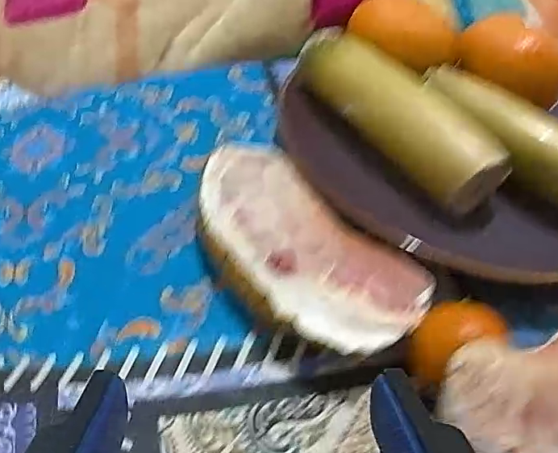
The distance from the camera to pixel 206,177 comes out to 7.7 inches.
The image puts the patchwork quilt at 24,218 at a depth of 7.9 inches.
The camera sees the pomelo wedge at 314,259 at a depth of 6.5 inches.
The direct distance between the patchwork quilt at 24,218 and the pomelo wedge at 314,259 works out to 5.1 inches.
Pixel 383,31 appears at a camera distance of 9.5 inches.
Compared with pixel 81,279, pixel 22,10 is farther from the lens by 9.2 inches.
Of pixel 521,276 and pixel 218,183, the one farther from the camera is pixel 218,183.
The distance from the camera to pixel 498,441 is 4.6 inches.
